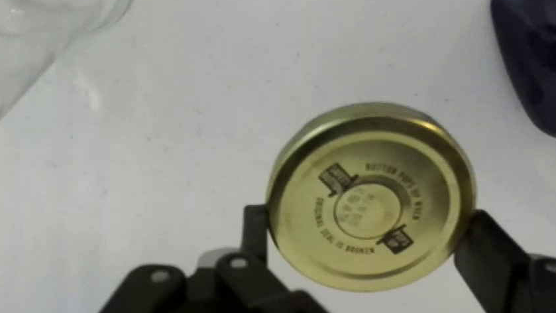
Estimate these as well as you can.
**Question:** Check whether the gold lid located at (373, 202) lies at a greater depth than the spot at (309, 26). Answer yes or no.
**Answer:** No

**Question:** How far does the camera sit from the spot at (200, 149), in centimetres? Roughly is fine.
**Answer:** 27 centimetres

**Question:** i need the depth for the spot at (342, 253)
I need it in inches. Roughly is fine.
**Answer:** 6 inches

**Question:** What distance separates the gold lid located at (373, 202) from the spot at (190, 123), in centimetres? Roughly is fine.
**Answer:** 14 centimetres

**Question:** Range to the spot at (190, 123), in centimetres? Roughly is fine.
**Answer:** 27 centimetres

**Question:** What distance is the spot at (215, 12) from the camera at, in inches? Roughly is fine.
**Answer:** 9 inches

